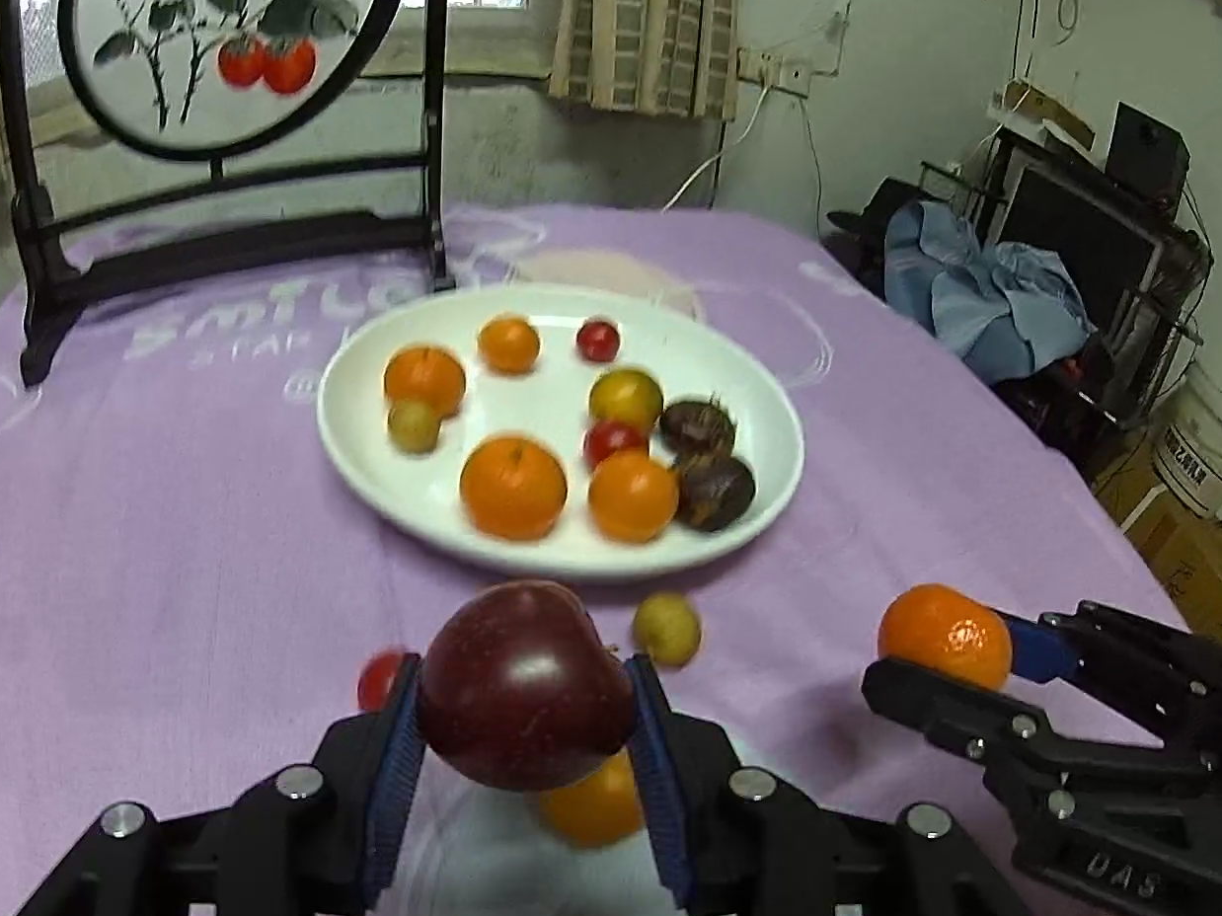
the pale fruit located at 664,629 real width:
27 millimeters.
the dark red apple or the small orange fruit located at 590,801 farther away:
The small orange fruit.
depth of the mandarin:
132 millimeters.
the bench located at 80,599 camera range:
223 millimeters.
